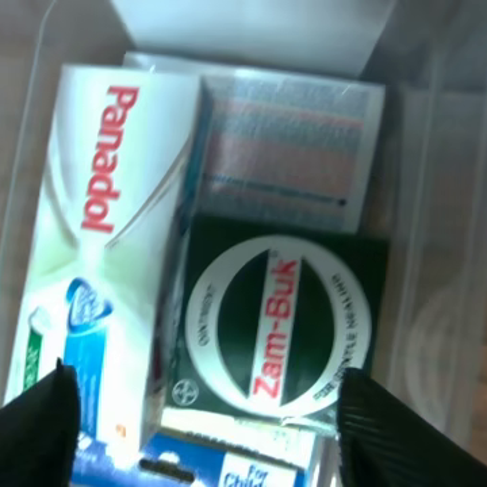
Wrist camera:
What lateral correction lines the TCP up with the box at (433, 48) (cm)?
Something like 9.4 cm right.
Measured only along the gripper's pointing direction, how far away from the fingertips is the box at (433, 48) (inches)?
5.1 in from the fingertips.
